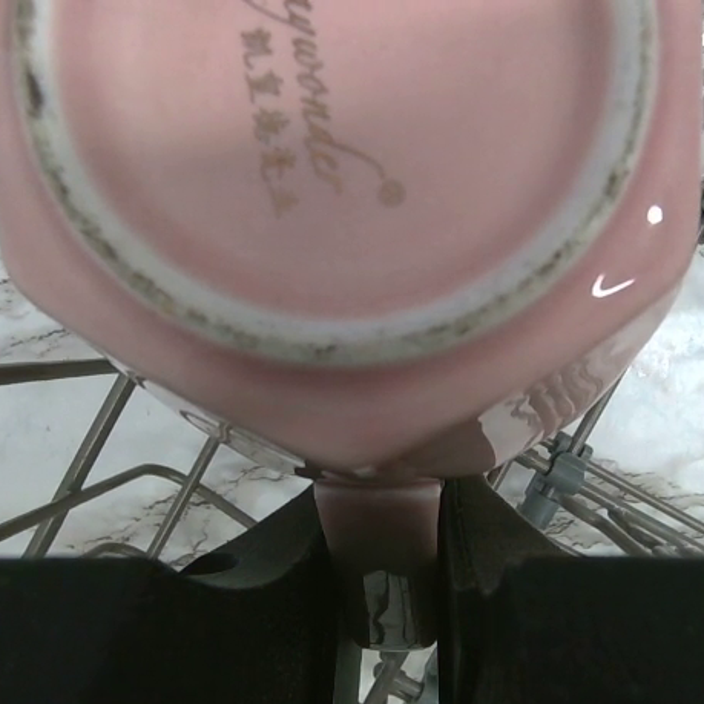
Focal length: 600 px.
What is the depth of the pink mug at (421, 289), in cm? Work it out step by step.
Real size ≈ 7.3 cm
Endpoints: (22, 289), (677, 289)
Size in the image = 677 - 22 = 655 px
Distance from the camera = focal length * real size / size in the image = 600 * 7.3 / 655 = 6.7 cm
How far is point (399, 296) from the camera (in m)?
0.064
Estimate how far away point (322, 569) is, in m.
0.071
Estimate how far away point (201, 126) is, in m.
0.063
